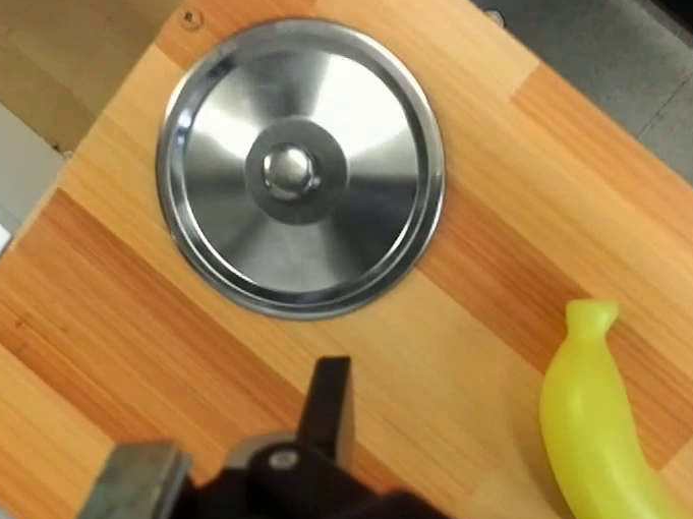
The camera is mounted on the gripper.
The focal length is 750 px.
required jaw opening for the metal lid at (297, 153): 3.9 in
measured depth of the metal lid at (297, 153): 10.0 in
